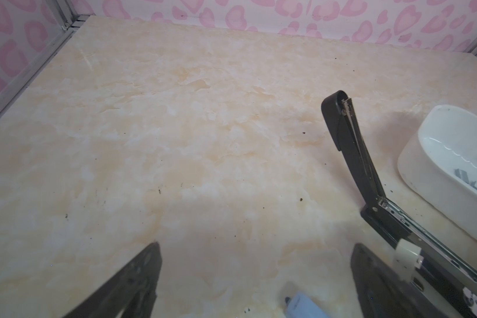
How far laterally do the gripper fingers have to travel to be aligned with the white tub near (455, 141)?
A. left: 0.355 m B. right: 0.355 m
B.
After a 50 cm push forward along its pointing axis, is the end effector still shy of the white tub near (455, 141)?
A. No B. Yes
A.
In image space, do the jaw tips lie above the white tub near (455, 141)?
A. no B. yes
A.
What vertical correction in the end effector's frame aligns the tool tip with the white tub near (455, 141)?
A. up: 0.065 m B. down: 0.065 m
B.
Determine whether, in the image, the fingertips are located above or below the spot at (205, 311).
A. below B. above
B.
